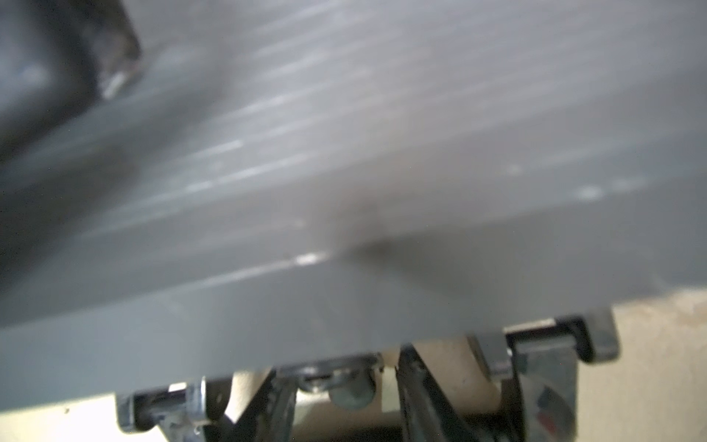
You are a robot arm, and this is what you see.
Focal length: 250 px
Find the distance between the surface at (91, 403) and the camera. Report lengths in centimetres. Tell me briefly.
Approximately 13.4 cm.
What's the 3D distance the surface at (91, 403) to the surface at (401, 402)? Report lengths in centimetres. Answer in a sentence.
I'd say 16.7 cm.
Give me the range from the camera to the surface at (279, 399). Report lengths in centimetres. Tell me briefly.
Looks like 6.8 cm.
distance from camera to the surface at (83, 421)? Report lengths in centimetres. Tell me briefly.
13.1 cm.
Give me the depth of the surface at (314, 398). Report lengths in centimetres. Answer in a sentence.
It's 11.6 cm away.
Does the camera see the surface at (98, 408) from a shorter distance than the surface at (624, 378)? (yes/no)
no
